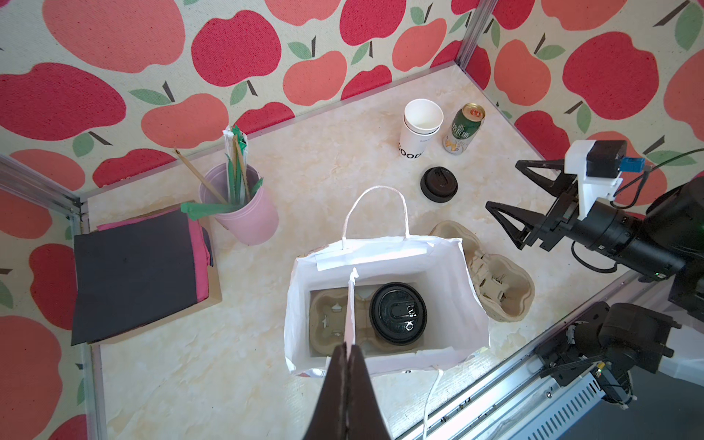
Distance (point (627, 386), point (149, 154)) (millimeters): 1130
point (627, 386) camera depth (millimeters): 470
depth at point (203, 51) (millimeters): 502
depth order point (363, 268) vs point (344, 168) - farther: point (344, 168)
point (344, 413) camera distance (millimeters): 64
